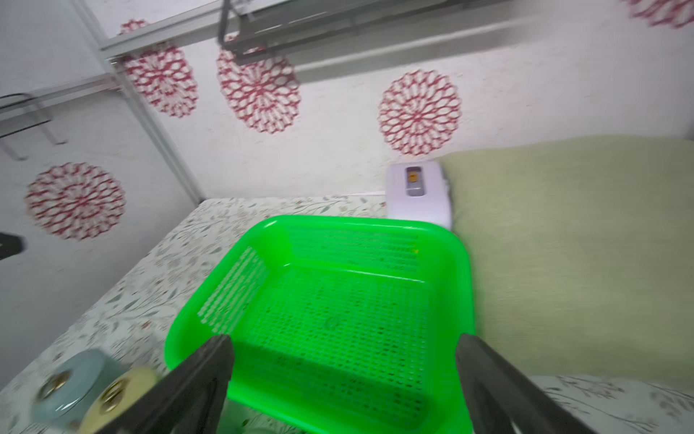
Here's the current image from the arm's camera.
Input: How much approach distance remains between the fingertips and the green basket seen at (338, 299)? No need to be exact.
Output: 0.25 metres.
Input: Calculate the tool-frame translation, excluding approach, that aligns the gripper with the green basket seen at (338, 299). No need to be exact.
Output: Left 0.01 metres, down 0.23 metres.
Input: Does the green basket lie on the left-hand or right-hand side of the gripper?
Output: Left.
